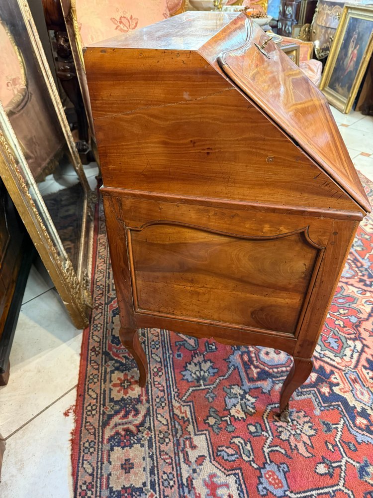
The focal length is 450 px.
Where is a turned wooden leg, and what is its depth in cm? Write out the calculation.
Location: (294, 383)
Edges: (280, 418), (305, 358)
Size in pixels = √((305 − 280)² + (418 − 358)²) = 65 px
Actual size ≈ 16.2 cm
Distance = focal length × actual size / size in pixels = 450 × 16.2 / 65 = 112.2 cm
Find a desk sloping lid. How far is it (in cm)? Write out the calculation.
Location: (285, 99)
Edges: (224, 28), (370, 208)
Size in pixels = √((370 − 224)² + (208 − 28)²) = 232 px
Actual size ≈ 45.0 cm
Distance = focal length × actual size / size in pixels = 450 × 45.0 / 232 = 87.3 cm
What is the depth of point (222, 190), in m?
0.848
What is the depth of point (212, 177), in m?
0.837
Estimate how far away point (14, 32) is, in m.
1.454
